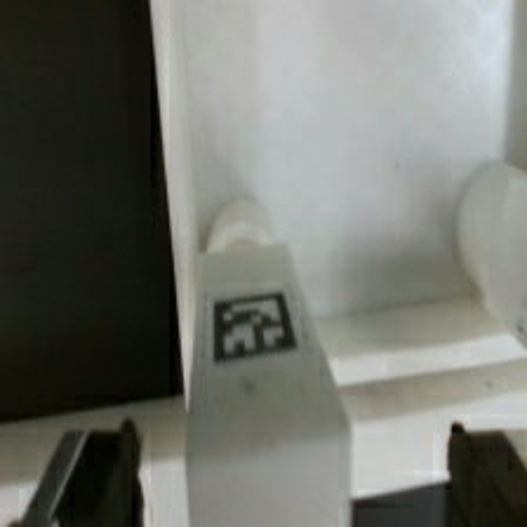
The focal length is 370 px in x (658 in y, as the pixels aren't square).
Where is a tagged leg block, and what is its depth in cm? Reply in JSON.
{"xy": [255, 354], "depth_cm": 9.0}
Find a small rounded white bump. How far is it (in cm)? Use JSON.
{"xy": [236, 229], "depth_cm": 14.6}
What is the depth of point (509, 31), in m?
0.16
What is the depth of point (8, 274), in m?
0.17
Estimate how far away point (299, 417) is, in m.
0.08
